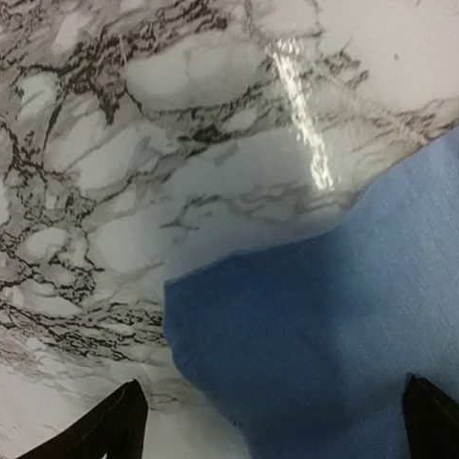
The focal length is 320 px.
Determine whether the gripper is lined up with the blue cloth at 441,282 to a tolerance of 0.04 metres. Write 1 for yes and 0 for no. 0
Forward distance along the gripper's axis, fingertips to the blue cloth at 441,282? Give it in m. Reply in plain English. Around 0.006 metres forward.
